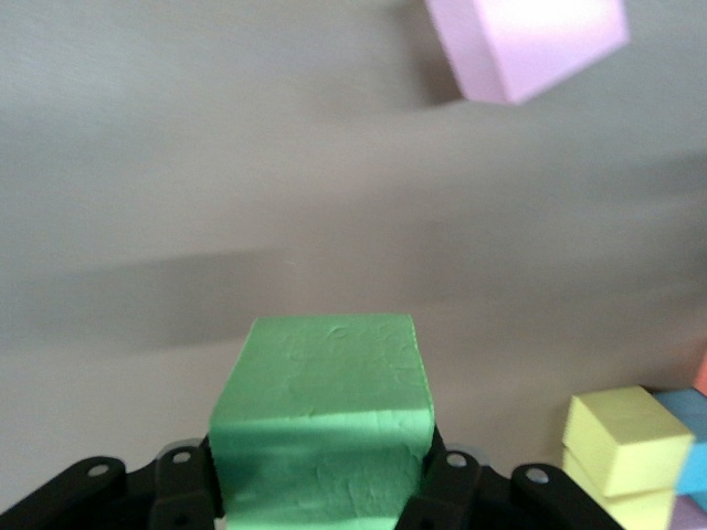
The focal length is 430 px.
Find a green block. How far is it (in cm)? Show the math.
Location: (323, 419)
Edges: (211, 422), (433, 422)
Size in pixels = 433 - 211 = 222 px
Physical size ≈ 5.9 cm
Distance = focal length * physical size / size in pixels = 430 * 5.9 / 222 = 11.4 cm
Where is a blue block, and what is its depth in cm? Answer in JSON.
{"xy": [686, 403], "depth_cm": 38.4}
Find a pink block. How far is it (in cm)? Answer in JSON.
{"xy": [509, 49], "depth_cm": 19.6}
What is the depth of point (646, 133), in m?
0.285
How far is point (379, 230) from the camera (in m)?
0.289
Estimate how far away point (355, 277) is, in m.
0.302
